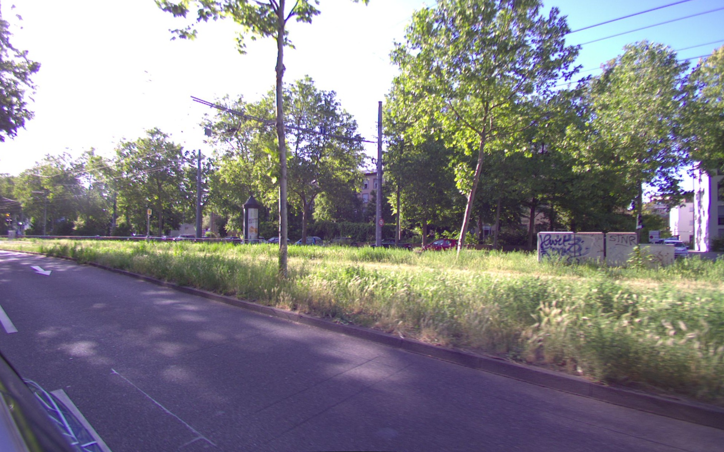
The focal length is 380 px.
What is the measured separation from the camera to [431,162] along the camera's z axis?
27.7 metres

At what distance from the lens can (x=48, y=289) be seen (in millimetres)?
7677

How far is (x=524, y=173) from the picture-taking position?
24.9 m

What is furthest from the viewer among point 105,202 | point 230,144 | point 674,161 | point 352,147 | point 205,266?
point 105,202

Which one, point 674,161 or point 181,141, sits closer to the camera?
point 674,161

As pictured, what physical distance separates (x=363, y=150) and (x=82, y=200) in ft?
217

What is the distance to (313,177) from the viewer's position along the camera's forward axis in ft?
109

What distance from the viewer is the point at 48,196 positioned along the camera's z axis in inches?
3021

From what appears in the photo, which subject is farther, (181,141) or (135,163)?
(181,141)

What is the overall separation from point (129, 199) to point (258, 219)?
29246mm

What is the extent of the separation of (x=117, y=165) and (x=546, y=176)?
2161 inches

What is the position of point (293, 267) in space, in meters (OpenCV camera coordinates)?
(-1.48, 0.99, 8.85)

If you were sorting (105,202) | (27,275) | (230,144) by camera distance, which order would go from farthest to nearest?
1. (105,202)
2. (230,144)
3. (27,275)

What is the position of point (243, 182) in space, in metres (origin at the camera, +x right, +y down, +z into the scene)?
(-13.16, -4.80, 43.78)

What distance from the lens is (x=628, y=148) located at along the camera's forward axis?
62.0 ft

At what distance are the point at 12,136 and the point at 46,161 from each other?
208ft

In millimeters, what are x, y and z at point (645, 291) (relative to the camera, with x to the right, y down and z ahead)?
(3677, 822, 4785)

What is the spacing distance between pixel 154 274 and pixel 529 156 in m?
20.7

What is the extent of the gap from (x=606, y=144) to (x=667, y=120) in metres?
3.41

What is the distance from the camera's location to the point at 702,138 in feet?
60.8

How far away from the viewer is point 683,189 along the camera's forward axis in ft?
66.2

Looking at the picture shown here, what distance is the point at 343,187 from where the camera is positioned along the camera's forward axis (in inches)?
1339

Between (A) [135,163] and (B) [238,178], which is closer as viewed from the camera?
(B) [238,178]
